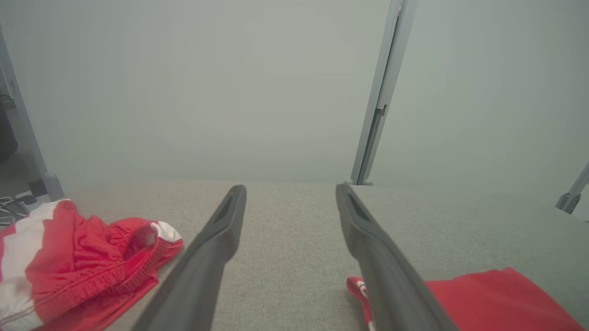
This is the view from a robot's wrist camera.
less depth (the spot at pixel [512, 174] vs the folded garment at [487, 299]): The folded garment at [487, 299].
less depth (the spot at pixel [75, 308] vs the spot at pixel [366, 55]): The spot at pixel [75, 308].
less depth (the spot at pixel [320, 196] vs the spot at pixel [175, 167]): The spot at pixel [320, 196].
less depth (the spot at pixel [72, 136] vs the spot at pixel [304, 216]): The spot at pixel [304, 216].
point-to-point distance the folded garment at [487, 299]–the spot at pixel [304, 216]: 22.4cm.
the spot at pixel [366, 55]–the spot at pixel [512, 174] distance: 76.1cm.
